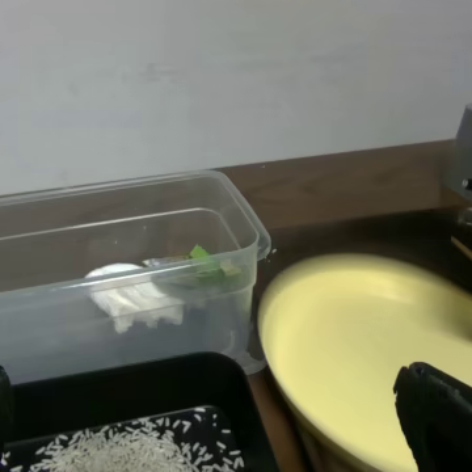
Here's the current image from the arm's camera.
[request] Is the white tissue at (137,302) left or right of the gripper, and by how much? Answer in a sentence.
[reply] For the fingers to line up with the white tissue at (137,302), the hand should shift 3.9 centimetres left.
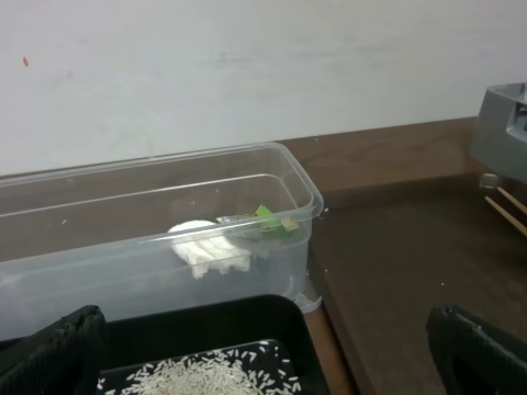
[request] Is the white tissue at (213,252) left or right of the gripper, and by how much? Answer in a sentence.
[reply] For the fingers to line up with the white tissue at (213,252), the hand should shift 3.8 centimetres left.
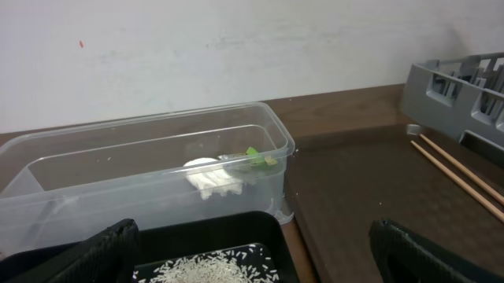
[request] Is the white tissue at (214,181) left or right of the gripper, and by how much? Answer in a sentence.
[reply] For the fingers to line up with the white tissue at (214,181), the hand should shift 3.9 centimetres left.
